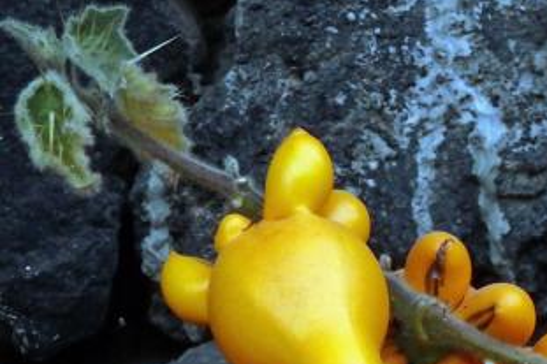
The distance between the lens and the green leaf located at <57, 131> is 60.4 cm.
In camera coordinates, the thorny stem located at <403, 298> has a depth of 59.4 cm.
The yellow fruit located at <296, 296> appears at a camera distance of 55.3 cm.
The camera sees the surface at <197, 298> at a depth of 59.5 cm.
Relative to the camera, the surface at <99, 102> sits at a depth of 60.1 cm.
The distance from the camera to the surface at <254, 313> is 55.7 cm.
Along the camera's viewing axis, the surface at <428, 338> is 59.5 cm out.
